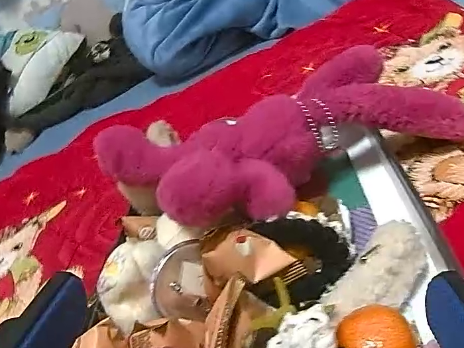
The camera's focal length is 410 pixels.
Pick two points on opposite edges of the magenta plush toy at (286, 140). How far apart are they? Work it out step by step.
Actual size ≈ 22.4 cm
Endpoints: (143, 188), (439, 91)
Size in pixels = sqrt((439 - 143)^2 + (188 - 91)^2) = 311 px
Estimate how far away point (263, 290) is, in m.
0.20
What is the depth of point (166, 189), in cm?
21.9
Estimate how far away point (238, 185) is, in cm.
21.6
